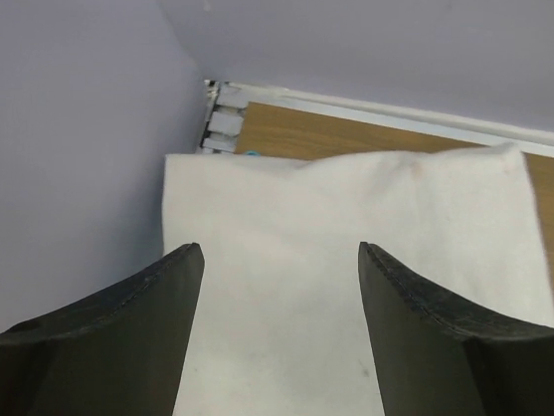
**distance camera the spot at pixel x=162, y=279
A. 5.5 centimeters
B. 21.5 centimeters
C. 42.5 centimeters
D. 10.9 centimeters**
D.

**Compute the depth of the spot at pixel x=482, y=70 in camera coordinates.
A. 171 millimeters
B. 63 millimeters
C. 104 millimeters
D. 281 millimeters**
D.

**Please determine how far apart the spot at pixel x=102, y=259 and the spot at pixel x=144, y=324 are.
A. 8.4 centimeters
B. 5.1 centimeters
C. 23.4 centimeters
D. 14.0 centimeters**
C.

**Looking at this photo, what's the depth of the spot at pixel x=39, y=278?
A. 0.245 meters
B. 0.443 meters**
A.

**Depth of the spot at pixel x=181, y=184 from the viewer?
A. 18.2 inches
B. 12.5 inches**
B.

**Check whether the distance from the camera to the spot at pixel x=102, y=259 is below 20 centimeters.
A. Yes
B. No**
B.

